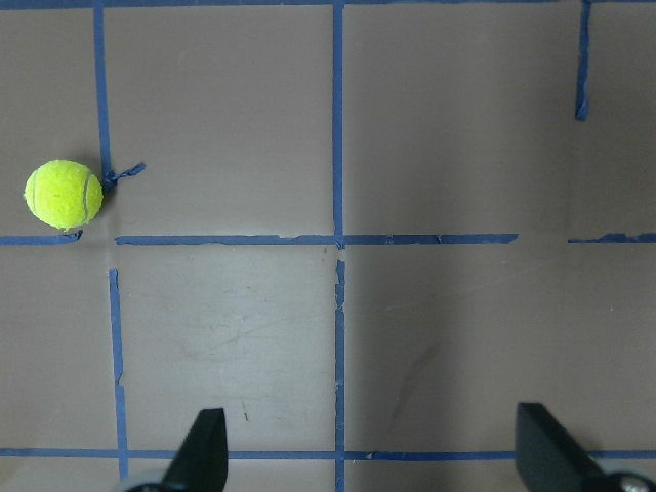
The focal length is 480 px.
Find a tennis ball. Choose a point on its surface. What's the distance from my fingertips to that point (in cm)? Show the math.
Where the fingertips would meet: at (367, 418), depth ≈ 16.0 cm
Tennis ball: at (63, 195), depth ≈ 44.0 cm
Ahead = object depth - fingertip depth = 44.0 - 16.0 = 28.0 cm
Right of the fingertips ≈ -26.1 cm
Down from the fingertips ≈ -10.6 cm
Straight-line distance = √(ahead² + right² + down²) = √(28.0² + (-26.1)² + (-10.6)²) = 39.7 cm
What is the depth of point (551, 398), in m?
0.514
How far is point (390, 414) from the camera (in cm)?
51.8
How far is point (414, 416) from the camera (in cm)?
51.8
